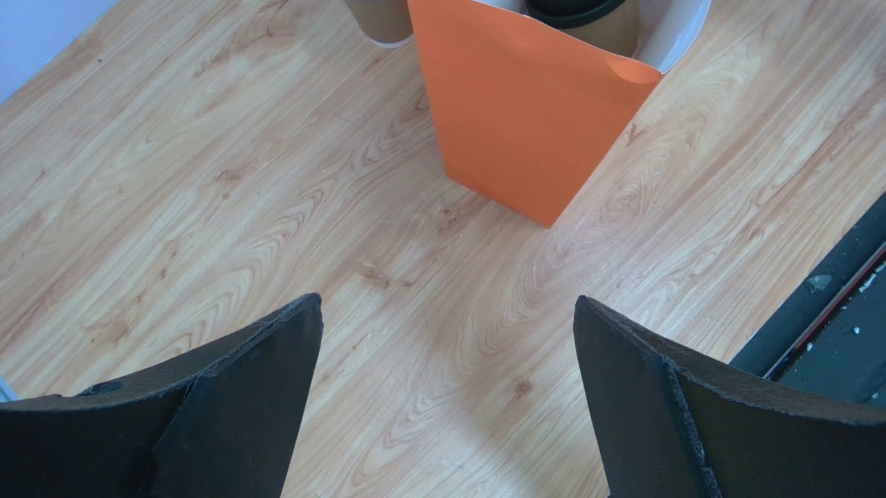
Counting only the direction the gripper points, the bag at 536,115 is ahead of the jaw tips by 0.12 m.
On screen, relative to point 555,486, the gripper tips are higher.
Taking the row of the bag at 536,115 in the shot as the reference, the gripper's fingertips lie below it.
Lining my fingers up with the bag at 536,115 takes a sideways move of 0.04 m to the right.
